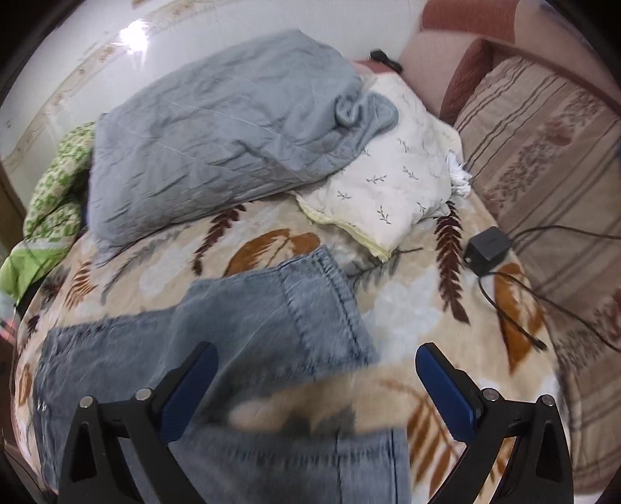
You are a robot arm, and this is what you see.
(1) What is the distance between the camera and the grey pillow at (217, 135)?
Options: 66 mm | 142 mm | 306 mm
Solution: 306 mm
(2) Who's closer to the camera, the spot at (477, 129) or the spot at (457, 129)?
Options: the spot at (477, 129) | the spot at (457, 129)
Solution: the spot at (477, 129)
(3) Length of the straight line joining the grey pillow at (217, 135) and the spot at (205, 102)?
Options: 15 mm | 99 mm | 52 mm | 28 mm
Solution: 99 mm
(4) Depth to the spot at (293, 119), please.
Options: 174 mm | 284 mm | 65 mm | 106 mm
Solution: 284 mm
